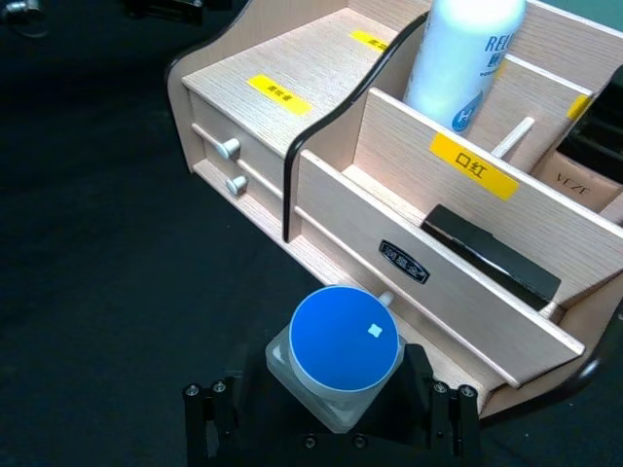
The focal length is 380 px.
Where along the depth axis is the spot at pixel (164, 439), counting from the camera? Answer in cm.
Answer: 20.5 cm.
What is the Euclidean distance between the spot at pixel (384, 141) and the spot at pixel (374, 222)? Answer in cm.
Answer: 6.5 cm.
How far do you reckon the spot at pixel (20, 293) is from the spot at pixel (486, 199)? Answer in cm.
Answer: 29.2 cm.
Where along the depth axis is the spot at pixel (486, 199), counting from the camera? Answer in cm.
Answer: 20.7 cm.
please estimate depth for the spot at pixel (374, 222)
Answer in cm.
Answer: 19.7 cm.
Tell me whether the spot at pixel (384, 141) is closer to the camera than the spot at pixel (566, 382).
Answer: No.
